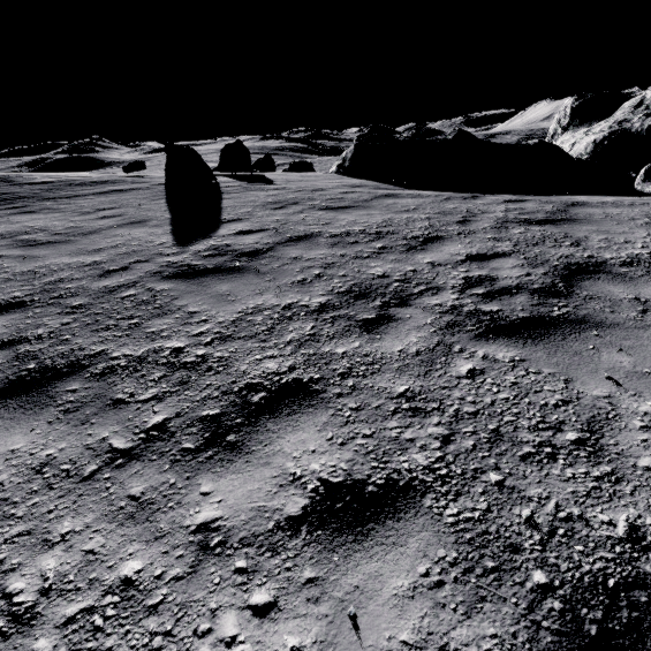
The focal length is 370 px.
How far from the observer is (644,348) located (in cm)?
286

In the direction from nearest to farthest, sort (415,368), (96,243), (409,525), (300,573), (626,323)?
1. (300,573)
2. (409,525)
3. (415,368)
4. (626,323)
5. (96,243)

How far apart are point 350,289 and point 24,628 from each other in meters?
3.62

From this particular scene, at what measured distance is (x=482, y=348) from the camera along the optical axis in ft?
10.1

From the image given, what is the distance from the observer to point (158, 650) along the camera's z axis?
1451mm

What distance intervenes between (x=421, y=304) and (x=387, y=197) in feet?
19.6

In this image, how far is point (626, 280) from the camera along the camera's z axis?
3975 millimetres

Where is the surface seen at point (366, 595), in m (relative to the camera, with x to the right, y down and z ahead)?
(0.18, 1.15, 1.54)

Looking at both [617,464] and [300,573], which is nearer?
[300,573]

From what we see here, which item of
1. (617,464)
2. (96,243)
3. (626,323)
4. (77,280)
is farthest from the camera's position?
(96,243)

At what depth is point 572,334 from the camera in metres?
3.13

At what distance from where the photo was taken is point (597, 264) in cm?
444

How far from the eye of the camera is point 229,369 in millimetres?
3129

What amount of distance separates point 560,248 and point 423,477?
14.9ft

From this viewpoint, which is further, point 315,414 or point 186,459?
point 315,414

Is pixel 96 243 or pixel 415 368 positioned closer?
pixel 415 368

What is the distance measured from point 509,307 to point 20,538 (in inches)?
160

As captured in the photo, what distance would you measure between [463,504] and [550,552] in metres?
0.41

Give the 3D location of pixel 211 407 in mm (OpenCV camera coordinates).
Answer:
(-825, 599, 2718)

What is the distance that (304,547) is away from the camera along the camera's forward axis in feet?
5.72

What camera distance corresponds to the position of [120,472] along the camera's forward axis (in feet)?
7.41

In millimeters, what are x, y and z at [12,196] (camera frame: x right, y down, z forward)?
(-10126, -4171, 12561)

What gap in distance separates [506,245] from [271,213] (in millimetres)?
4892
